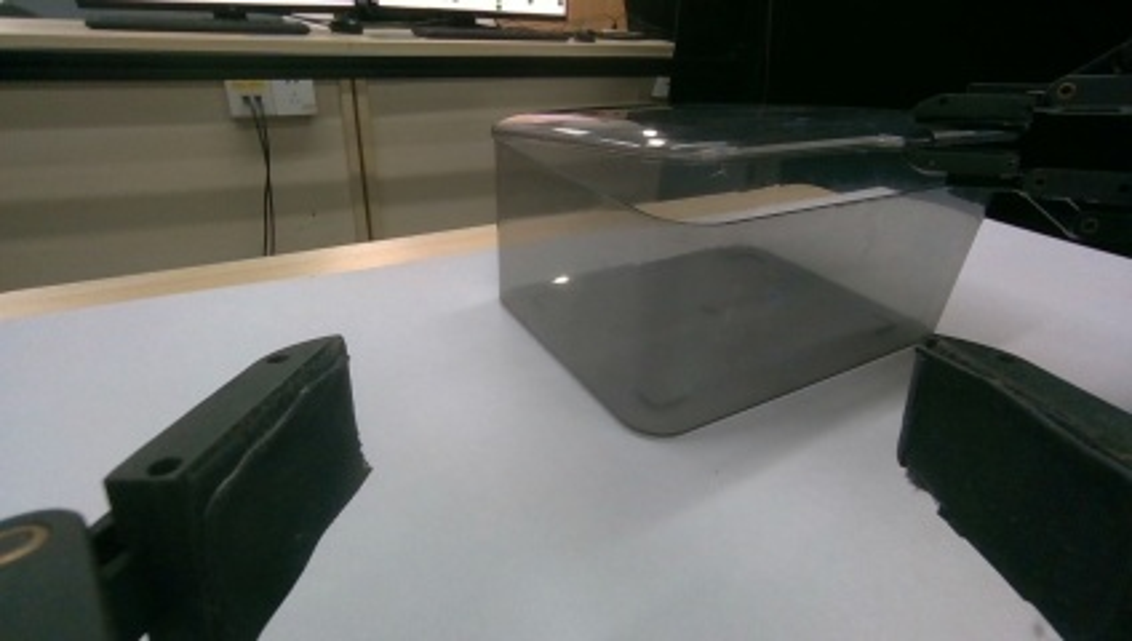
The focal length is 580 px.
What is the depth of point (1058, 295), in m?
0.41
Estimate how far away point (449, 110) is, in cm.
147.2
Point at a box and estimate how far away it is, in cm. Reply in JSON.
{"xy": [732, 241], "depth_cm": 21.1}
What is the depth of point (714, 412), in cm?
25.7
